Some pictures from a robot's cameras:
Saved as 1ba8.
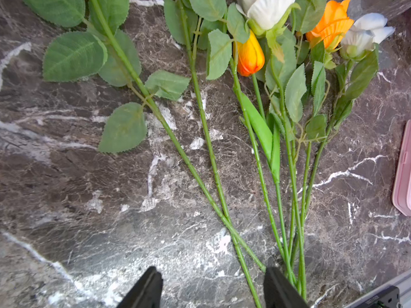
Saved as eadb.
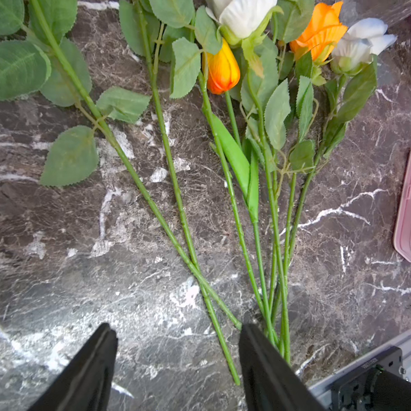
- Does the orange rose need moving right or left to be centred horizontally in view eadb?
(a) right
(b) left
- b
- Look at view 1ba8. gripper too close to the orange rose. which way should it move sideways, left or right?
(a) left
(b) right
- a
